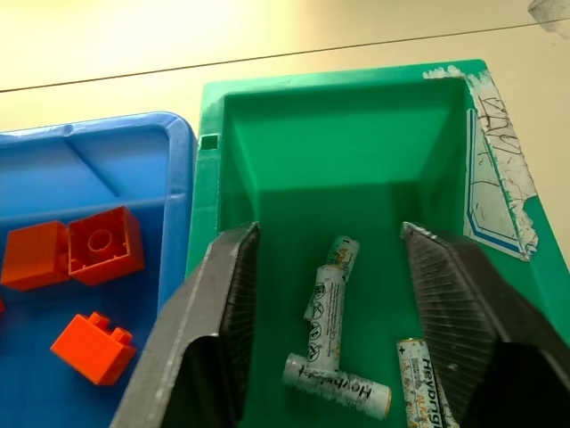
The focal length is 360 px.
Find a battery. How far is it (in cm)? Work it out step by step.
Location: (361, 394)
Edge pixels: (285, 368), (389, 405)
Apparent size = √((389 − 285)² + (405 − 368)²) = 110 px
Physical size ≈ 4.8 cm
Depth = focal length × physical size / apparent size = 360 × 4.8 / 110 = 15.7 cm
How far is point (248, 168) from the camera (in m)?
0.20
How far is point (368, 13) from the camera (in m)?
0.30
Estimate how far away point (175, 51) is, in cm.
29.2
